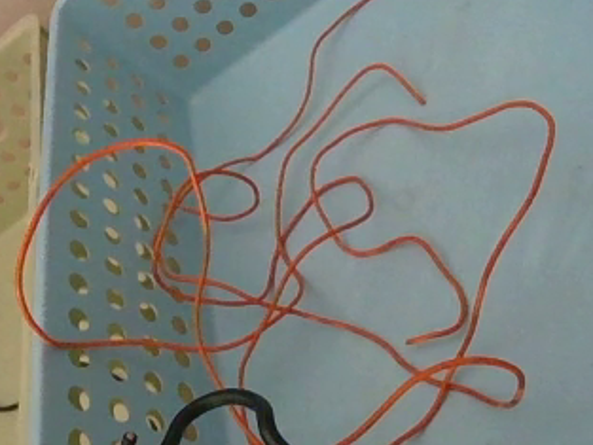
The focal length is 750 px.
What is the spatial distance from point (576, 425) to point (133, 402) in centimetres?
13.9

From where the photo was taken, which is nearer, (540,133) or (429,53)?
(540,133)

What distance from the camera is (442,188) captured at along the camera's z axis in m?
0.27

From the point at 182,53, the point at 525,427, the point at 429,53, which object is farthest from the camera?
the point at 182,53

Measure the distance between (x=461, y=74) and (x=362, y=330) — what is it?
105 mm

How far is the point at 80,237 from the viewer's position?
0.27 metres

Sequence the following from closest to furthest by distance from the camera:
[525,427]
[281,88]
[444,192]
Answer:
1. [525,427]
2. [444,192]
3. [281,88]

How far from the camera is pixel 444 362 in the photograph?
0.23 metres

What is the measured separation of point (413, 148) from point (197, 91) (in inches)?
5.71

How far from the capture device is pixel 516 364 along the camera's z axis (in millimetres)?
219

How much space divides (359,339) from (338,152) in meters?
0.08

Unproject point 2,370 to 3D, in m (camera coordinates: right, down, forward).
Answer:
(-0.153, 0.077, 0.387)

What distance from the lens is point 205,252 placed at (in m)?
0.32

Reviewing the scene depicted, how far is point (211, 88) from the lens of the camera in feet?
1.25

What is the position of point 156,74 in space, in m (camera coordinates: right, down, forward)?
(-0.069, -0.073, 0.375)

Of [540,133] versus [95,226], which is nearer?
[540,133]

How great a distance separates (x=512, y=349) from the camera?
8.74 inches

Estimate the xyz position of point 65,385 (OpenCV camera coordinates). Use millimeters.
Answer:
(-71, 50, 228)

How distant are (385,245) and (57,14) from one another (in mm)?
185

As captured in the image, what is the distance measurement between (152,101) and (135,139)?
1.83 inches

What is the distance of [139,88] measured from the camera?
36.1 centimetres

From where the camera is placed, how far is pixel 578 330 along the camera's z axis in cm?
21.2

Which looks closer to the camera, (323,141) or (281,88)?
(323,141)
